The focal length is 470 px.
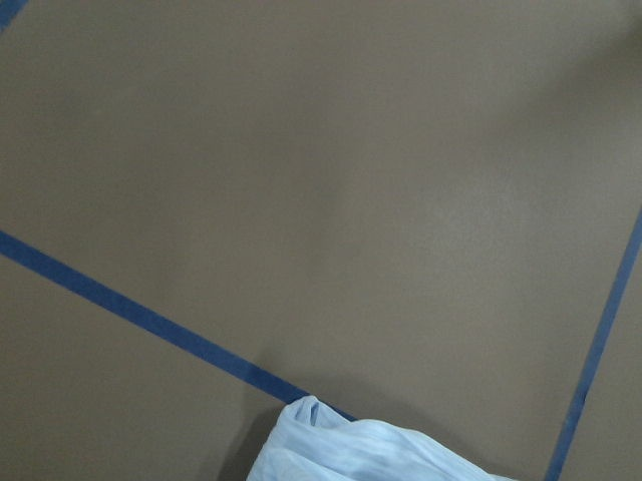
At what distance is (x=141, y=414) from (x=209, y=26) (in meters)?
0.214

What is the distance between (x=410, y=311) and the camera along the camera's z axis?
0.903 feet

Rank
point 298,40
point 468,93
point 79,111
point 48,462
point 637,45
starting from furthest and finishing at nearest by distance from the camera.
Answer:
1. point 637,45
2. point 468,93
3. point 298,40
4. point 79,111
5. point 48,462

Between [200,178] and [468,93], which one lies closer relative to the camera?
[200,178]

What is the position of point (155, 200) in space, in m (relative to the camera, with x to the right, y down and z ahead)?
(-0.088, -0.023, 0.248)

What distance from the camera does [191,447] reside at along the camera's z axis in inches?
9.38

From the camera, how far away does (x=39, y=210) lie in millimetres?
235

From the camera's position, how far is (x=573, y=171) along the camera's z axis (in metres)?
0.313

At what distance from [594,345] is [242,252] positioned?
0.768ft

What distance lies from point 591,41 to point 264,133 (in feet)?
0.812

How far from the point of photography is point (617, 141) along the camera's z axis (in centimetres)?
32.6

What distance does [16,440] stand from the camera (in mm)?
221

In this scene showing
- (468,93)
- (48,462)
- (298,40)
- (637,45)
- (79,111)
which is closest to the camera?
(48,462)

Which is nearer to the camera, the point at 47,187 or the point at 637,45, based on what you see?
the point at 47,187

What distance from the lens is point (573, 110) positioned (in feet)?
1.051

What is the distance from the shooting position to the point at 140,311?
240 mm

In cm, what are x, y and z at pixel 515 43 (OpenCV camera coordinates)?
(13.1, -13.5, 31.5)

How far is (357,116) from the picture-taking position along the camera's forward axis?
28.2cm

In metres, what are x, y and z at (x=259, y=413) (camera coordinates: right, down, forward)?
(-0.033, 0.091, 0.248)

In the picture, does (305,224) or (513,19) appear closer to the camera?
(305,224)

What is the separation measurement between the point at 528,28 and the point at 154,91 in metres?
0.250

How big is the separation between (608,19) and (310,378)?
330 millimetres

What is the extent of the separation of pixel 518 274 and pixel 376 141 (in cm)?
12.3
